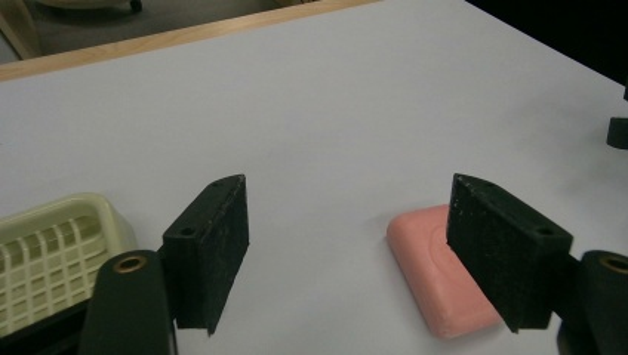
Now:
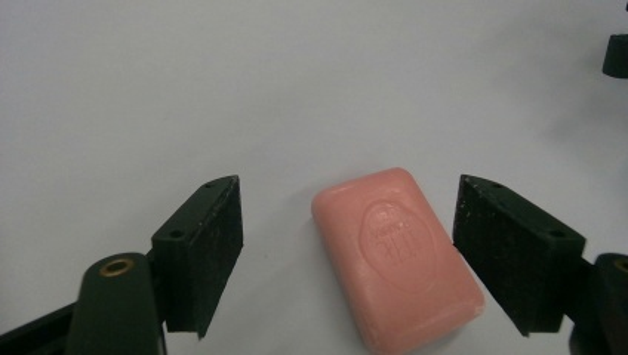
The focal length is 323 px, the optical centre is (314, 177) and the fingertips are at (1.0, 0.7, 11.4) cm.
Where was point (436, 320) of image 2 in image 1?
[488, 310]
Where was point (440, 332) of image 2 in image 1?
[491, 320]
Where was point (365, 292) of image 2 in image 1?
[435, 286]
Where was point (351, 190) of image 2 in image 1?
[422, 215]
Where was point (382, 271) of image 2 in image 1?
[447, 273]
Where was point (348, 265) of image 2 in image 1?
[421, 267]
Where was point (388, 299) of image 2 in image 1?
[453, 293]
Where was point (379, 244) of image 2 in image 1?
[444, 254]
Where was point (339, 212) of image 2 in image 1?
[413, 230]
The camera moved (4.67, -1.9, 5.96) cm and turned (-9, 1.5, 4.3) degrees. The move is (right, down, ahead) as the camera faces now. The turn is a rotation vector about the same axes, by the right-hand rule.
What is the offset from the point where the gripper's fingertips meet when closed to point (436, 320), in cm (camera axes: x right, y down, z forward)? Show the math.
In image 1: (488, 310)
Lens distortion: small
Without the rotation = (488, 310) rotated by (9, -1.5, -4.3) degrees = (477, 240)
Shift in y = 240 − 320 = -80 px
Pixels from centre = 240 − 177 = 63 px
Depth = (focal length × move down − pixels from centre × move ahead) / shift = (323 × (-1.9) − 63 × 5.96) / (-80) = (-613.7 − 375.48) / (-80) = -989.18 / (-80) = 12.4 cm
Right of the camera = (x − centre x) × depth / focal length = (436 − 314) × 12.4 / 323 = 4.7 cm
Down from the camera = (y − centre y) × depth / focal length = (320 − 177) × 12.4 / 323 = 5.5 cm
Offset = (right, down, depth) − fingertips = (4.7, 5.5, 12.4) − (1.0, 0.7, 11.4) = (3.7, 4.8, 1.0) cm
Between the fingers? no
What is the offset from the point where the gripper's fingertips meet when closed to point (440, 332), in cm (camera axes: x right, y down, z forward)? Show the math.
In image 1: (491, 320)
Lens distortion: small
Without the rotation = (491, 320) rotated by (9, -1.5, -4.3) degrees = (479, 249)
Shift in y = 249 − 332 = -83 px
Pixels from centre = 249 − 177 = 72 px
Depth = (focal length × move down − pixels from centre × move ahead) / shift = (323 × (-1.9) − 72 × 5.96) / (-83) = (-613.7 − 429.12) / (-83) = -1042.82 / (-83) = 12.6 cm
Right of the camera = (x − centre x) × depth / focal length = (440 − 314) × 12.6 / 323 = 4.9 cm
Down from the camera = (y − centre y) × depth / focal length = (332 − 177) × 12.6 / 323 = 6.0 cm
Offset = (right, down, depth) − fingertips = (4.9, 6.0, 12.6) − (1.0, 0.7, 11.4) = (3.9, 5.3, 1.2) cm
Between the fingers? no
